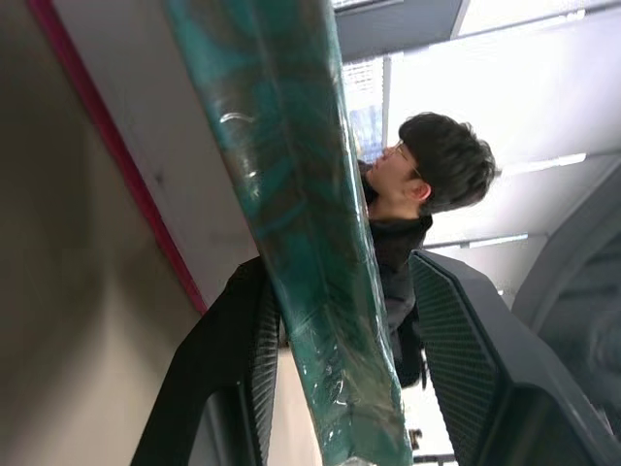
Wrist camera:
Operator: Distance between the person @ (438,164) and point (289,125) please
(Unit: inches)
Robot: About 34.2 inches, straight-line.
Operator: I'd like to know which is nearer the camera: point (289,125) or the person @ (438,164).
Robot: That's point (289,125).
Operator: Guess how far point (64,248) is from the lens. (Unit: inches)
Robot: About 3.1 inches.
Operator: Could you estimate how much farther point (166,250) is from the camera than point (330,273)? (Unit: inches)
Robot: The gap is 0.9 inches.
